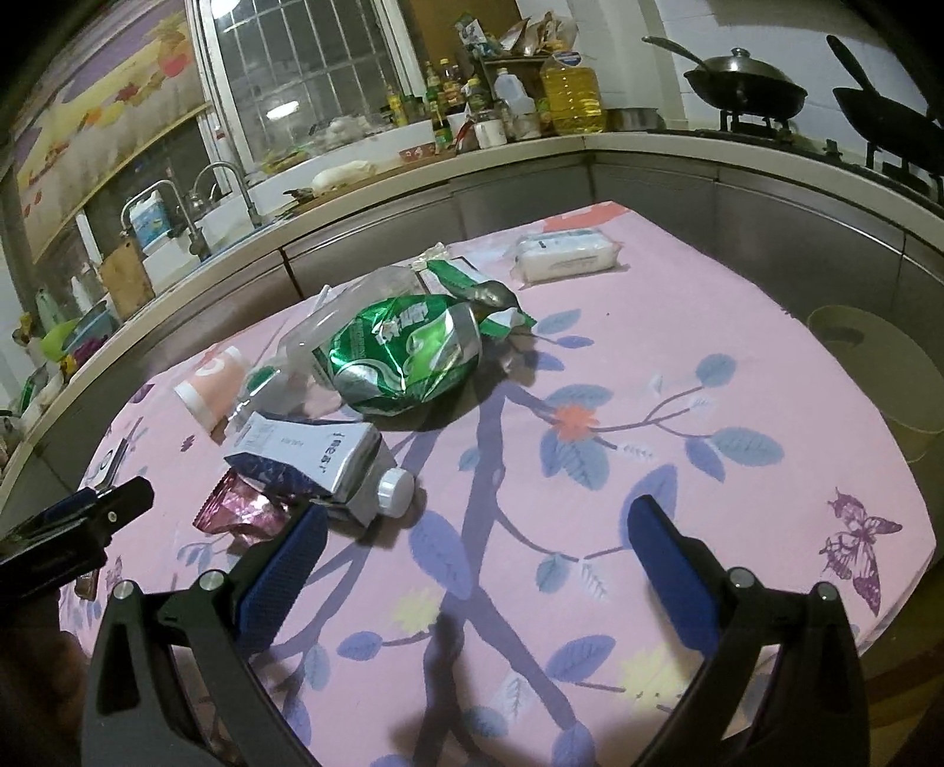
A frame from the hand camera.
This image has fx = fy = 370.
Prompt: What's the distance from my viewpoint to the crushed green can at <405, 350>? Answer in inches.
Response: 9.3 in

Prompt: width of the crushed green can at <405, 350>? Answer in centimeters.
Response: 10.7 cm

